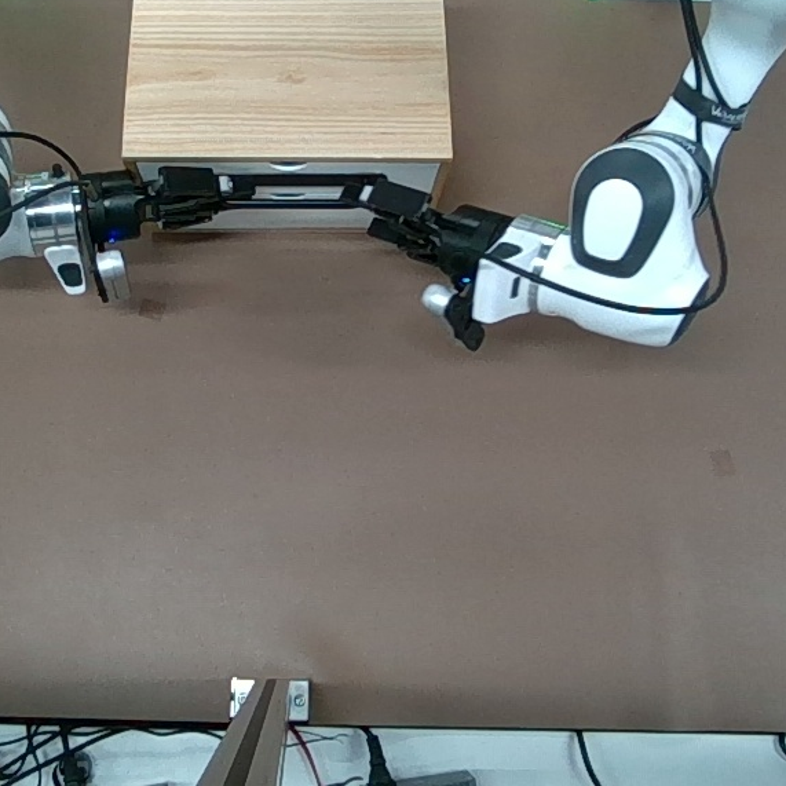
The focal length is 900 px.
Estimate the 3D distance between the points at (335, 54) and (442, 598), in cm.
61.3
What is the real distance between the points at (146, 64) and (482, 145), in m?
0.464
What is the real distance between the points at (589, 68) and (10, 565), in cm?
96.9
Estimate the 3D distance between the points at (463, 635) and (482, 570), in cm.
7.3
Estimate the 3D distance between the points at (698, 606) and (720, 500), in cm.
12.2
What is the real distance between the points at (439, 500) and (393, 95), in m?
0.461
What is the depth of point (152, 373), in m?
1.081
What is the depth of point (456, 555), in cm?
101.5
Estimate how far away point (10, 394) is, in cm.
107.7
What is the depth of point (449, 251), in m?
0.873
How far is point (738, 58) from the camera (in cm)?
77.4
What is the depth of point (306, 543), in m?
1.021
